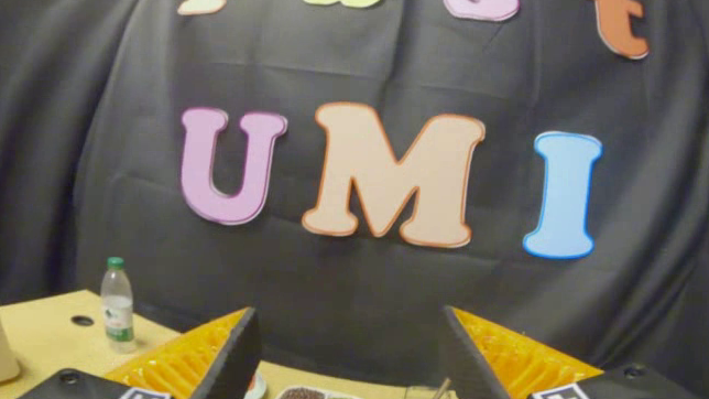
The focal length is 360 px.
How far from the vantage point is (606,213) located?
0.594 metres

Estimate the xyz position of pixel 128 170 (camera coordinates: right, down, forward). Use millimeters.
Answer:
(-603, -78, 825)

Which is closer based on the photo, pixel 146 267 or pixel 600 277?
pixel 600 277

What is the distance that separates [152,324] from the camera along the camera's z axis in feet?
2.435

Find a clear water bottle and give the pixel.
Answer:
(118, 302)

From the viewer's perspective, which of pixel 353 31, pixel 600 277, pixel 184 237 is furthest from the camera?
pixel 184 237

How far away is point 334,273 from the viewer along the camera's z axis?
0.711m

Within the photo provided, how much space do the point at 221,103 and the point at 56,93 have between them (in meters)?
0.551

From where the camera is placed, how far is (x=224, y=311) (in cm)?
77.2

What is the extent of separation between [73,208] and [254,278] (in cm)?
63.8

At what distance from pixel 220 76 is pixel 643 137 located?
0.967 meters

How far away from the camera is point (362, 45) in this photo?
68.6 cm

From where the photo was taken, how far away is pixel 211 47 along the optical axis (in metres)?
0.769

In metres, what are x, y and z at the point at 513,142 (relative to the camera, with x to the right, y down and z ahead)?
(0.304, -0.120, 0.635)

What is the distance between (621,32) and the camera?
1.886 feet

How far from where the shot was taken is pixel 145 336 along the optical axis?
672 millimetres

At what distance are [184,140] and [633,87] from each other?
1.042 m
